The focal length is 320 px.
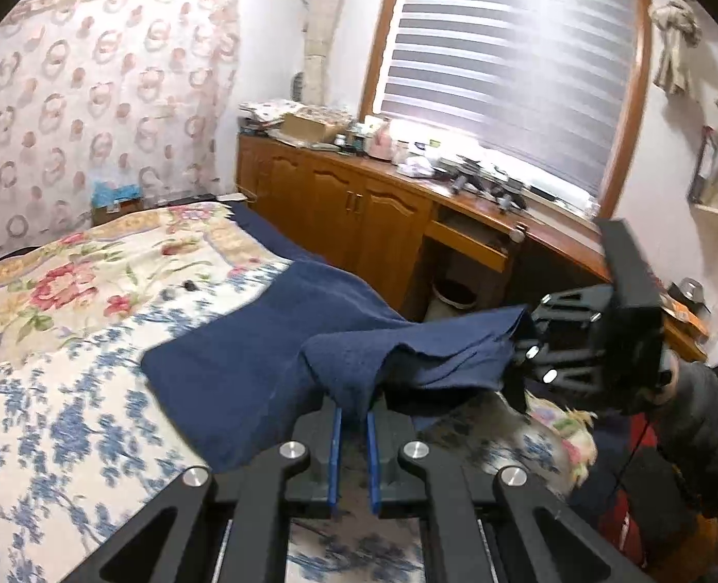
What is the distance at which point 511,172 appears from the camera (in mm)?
1383

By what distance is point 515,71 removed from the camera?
116.2cm

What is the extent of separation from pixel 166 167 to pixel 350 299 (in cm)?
192.0

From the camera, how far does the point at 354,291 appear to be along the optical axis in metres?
0.347

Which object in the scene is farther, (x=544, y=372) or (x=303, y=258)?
(x=303, y=258)

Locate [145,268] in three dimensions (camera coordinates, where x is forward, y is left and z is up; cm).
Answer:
(83.2, 67.3, 7.9)

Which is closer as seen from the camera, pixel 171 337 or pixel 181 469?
pixel 181 469

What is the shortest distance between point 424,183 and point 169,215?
1.118 meters

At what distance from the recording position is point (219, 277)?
2.863 ft

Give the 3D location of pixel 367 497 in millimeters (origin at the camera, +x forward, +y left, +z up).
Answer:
(209, -7, -160)

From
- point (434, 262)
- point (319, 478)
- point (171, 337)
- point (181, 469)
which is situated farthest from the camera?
point (434, 262)

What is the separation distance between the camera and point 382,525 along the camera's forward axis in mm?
191

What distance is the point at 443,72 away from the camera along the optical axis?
1.408 m

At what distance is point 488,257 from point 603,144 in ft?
2.824

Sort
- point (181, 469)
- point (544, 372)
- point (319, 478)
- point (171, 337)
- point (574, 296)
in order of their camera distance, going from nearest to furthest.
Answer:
point (319, 478)
point (181, 469)
point (544, 372)
point (574, 296)
point (171, 337)

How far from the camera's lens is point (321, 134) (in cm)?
157.3

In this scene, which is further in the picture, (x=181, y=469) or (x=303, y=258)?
(x=303, y=258)

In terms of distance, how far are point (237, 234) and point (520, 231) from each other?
0.962 meters

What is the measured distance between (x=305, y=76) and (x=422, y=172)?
1128mm

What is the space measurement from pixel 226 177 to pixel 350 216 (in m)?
1.126

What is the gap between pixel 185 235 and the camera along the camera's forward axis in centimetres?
105.1

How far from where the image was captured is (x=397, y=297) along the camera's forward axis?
1.492 metres

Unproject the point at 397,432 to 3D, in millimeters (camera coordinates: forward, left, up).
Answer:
(86, -11, -41)
